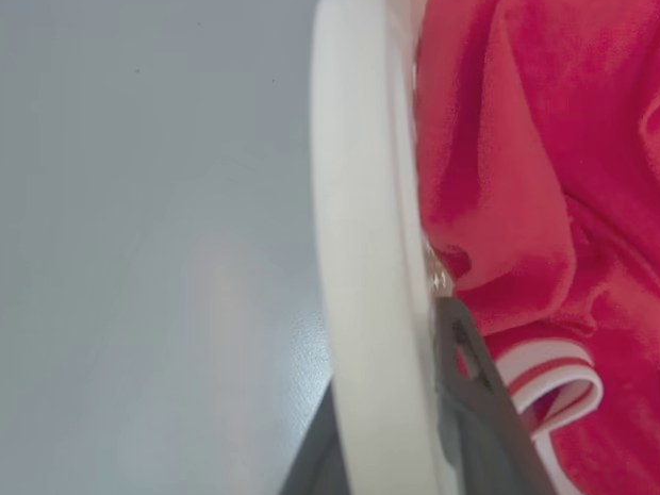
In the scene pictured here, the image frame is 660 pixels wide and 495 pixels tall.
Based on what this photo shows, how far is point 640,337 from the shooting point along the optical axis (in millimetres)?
126

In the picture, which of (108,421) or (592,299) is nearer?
(592,299)

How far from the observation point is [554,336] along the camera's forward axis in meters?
0.119

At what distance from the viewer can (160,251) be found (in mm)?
223

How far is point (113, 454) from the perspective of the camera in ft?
0.734

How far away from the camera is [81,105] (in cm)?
22.7

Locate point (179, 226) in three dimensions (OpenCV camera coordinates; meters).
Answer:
(-0.059, -0.009, 0.222)

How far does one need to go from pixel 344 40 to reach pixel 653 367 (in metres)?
0.122

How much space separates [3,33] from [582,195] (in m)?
0.235

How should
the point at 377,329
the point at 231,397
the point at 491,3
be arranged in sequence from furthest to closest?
the point at 231,397, the point at 491,3, the point at 377,329

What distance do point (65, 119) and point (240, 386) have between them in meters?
0.128

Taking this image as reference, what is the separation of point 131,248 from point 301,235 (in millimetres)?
67

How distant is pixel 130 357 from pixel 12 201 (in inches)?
3.09

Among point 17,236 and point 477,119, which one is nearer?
point 477,119

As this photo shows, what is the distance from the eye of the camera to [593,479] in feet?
0.421

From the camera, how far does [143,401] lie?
22.3 cm

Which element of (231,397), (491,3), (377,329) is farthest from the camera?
(231,397)

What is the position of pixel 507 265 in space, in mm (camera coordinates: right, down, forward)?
(38, 4, 108)

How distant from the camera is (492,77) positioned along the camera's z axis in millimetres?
105

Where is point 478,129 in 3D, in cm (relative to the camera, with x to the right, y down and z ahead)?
(3.1, -2.5, 10.7)

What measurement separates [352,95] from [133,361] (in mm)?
191

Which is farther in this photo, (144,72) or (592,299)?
(144,72)

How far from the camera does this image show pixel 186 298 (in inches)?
8.71
